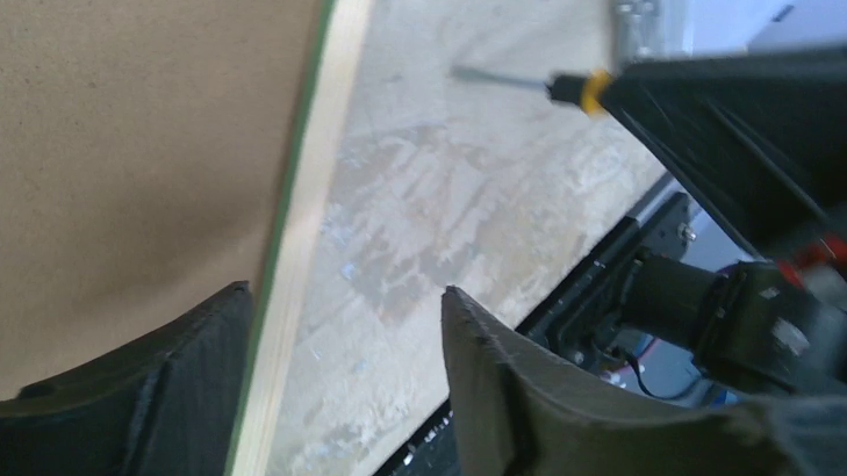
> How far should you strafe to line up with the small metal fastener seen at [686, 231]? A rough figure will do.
291 mm to the right
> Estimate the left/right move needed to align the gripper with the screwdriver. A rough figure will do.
87 mm to the right
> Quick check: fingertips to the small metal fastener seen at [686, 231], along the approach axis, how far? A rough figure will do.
~204 mm
